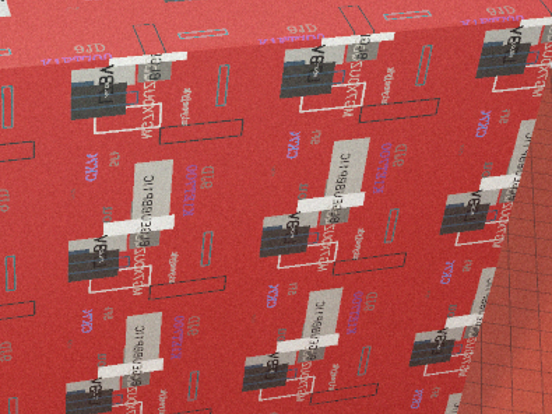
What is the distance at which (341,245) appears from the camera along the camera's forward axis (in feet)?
1.876

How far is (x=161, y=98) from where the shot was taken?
1.642 ft

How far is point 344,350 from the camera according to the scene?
2.007 ft

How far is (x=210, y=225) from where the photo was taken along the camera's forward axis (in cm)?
54.5

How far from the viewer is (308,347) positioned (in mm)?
604

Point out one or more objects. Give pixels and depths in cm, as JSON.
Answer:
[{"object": "box", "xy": [232, 241], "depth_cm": 55.3}]

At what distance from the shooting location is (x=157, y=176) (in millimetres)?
522

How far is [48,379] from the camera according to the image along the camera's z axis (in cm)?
57.0
